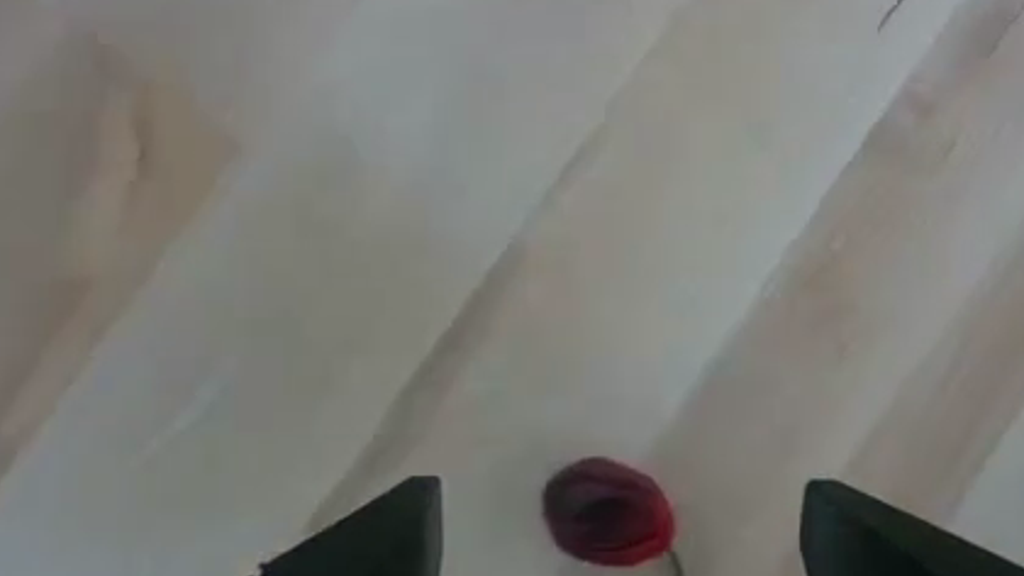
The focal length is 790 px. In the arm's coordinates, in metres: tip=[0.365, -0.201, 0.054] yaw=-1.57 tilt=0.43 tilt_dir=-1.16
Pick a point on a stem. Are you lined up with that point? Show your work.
Stem: pixel (679, 574)
Where the gripper would land: (524, 440)
Error right in the picture ≈ 0.033 m
Error up in the picture ≈ -0.032 m
Picture right, in the arm's axes = (cos(yaw), sin(yaw)) = (cos(-1.57), sin(-1.57)) = (0.001, -1.000)
Picture up, in the arm's axes = (-sin(yaw), cos(yaw)) = (1.000, 0.001)
Move = error right × picture right + error up × picture up = 0.033 × (0.001, -1.000) + (-0.032) × (1.000, 0.001) = (-0.032, -0.033) m
New position = tip + move = (0.365, -0.201) + (-0.032, -0.033) = (0.333, -0.234) m
Length of the move = √((-0.032)² + (-0.033)²) = 0.046 m
Lined up (within 0.02 m)? 0.046 ≥ 0.02, so no
